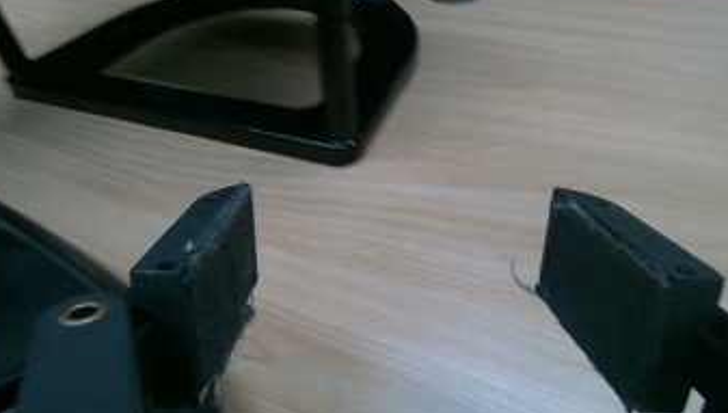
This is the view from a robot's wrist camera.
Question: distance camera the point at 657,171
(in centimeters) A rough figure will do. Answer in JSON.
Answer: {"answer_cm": 24}

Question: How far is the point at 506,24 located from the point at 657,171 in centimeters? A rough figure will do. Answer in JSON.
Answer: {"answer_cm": 19}

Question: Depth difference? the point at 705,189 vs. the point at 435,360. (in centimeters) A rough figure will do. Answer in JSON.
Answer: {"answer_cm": 6}

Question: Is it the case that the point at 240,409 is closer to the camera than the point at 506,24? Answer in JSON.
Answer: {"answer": true}

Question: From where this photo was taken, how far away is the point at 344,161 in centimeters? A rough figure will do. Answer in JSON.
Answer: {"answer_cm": 25}

